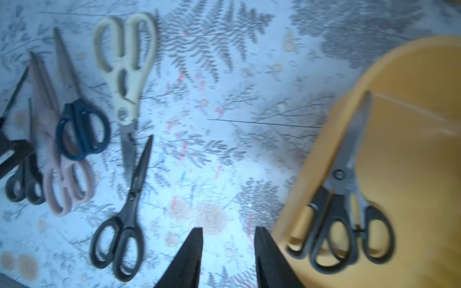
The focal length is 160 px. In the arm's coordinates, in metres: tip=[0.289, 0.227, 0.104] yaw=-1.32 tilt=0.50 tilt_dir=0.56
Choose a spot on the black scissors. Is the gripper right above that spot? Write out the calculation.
Black scissors: pixel (124, 224)
Spot straight below the gripper: (241, 192)
Error right in the picture ~ -0.147 m
Error up in the picture ~ -0.044 m
Picture right, in the arm's axes = (cos(yaw), sin(yaw)) = (cos(-1.32), sin(-1.32)) = (0.248, -0.969)
Picture up, in the arm's axes = (-sin(yaw), cos(yaw)) = (0.969, 0.248)
Move = error right * picture right + error up * picture up = -0.147 * (0.248, -0.969) + (-0.044) * (0.969, 0.248) = (-0.079, 0.132) m
Goal = tip + move = (0.289, 0.227) + (-0.079, 0.132) = (0.210, 0.359) m
Distance to move = sqrt((-0.079)**2 + 0.132**2) = 0.154 m
Lined up (within 0.02 m)? 0.154 >= 0.02, so no
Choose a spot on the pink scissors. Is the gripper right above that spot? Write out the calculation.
Pink scissors: pixel (60, 165)
Spot straight below the gripper: (241, 192)
Error right in the picture ~ -0.244 m
Error up in the picture ~ 0.022 m
Picture right, in the arm's axes = (cos(yaw), sin(yaw)) = (cos(-1.32), sin(-1.32)) = (0.248, -0.969)
Picture up, in the arm's axes = (-sin(yaw), cos(yaw)) = (0.969, 0.248)
Move = error right * picture right + error up * picture up = -0.244 * (0.248, -0.969) + 0.022 * (0.969, 0.248) = (-0.039, 0.242) m
Goal = tip + move = (0.289, 0.227) + (-0.039, 0.242) = (0.250, 0.469) m
Distance to move = sqrt((-0.039)**2 + 0.242**2) = 0.245 m
Lined up (within 0.02 m)? 0.245 >= 0.02, so no
